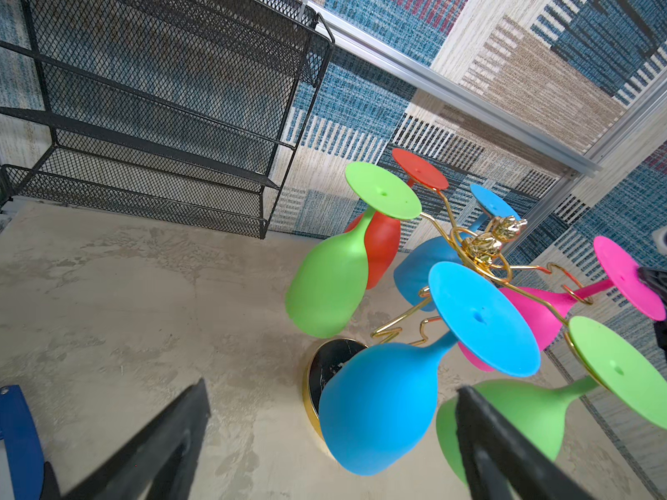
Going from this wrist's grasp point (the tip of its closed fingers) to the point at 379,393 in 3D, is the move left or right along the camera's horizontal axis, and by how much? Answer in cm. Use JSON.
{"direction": "right", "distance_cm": 3.4}

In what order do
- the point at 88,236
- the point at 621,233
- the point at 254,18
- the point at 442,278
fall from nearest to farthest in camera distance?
1. the point at 442,278
2. the point at 254,18
3. the point at 88,236
4. the point at 621,233

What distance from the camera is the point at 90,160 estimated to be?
43.7 cm

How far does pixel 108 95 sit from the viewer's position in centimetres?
40.4

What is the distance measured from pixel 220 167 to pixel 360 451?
0.44 meters

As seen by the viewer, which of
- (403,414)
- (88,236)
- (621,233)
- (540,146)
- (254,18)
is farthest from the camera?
(621,233)

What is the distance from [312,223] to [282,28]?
1.240 ft

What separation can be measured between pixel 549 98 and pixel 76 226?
93.2 centimetres

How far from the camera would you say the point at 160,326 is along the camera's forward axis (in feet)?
1.29

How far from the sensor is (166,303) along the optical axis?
1.377ft

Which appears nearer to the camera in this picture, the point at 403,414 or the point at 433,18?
the point at 403,414

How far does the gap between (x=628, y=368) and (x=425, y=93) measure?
491mm

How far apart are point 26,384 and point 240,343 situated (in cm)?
22.5

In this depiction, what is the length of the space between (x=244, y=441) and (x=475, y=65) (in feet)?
2.22

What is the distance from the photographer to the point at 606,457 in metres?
0.58

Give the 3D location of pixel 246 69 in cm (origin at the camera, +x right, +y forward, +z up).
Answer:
(-13.7, 43.3, 26.6)

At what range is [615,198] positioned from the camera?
699 millimetres

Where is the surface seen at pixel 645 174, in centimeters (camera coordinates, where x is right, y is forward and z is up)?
(72.7, 65.4, 16.5)

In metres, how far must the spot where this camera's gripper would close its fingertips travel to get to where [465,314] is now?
0.11

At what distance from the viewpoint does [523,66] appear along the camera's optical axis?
0.53m

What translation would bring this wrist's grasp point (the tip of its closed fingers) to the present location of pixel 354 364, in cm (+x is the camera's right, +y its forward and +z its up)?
(1.8, 13.4, -3.8)

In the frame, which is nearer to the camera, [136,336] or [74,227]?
[136,336]

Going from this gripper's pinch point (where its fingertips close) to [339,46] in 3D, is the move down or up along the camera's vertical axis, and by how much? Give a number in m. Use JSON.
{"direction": "up", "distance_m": 0.328}

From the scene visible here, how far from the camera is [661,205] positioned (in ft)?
2.06

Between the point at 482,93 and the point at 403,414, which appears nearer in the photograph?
the point at 403,414

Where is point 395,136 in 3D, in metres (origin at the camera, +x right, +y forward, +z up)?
(0.129, 0.582, 0.224)

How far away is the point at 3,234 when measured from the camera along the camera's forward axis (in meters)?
0.39
